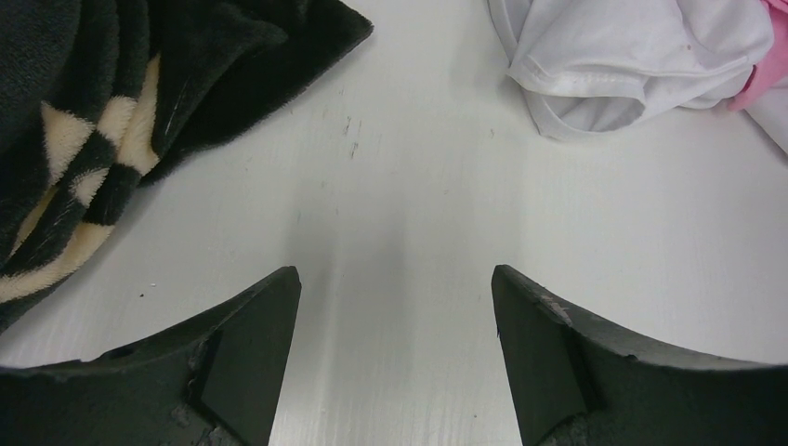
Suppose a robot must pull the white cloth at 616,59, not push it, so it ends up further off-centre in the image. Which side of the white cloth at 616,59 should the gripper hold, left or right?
right
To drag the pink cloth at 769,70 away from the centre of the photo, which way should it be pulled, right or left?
right
